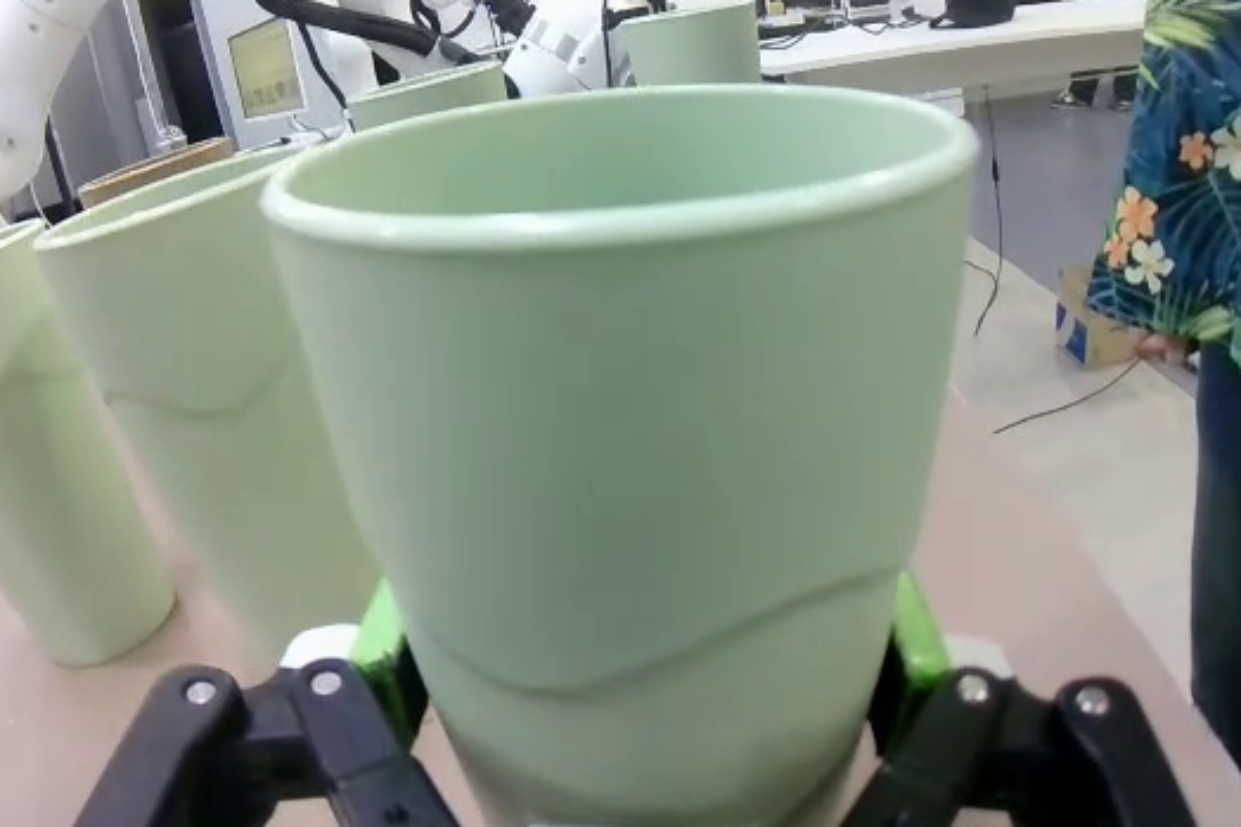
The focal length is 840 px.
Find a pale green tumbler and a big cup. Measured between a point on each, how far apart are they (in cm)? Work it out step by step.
Pale green tumbler: pixel (628, 335), depth ≈ 6.1 cm
Big cup: pixel (164, 276), depth ≈ 18.2 cm
Difference across the image ≈ 10.4 cm
Depth difference = 18.2 − 6.1 = 12.1 cm
Total distance = √(difference across the image² + depth difference²) = √(10.4² + 12.1²) = 16.0 cm
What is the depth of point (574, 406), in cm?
6.4
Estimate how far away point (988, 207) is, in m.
3.201
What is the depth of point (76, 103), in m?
4.130
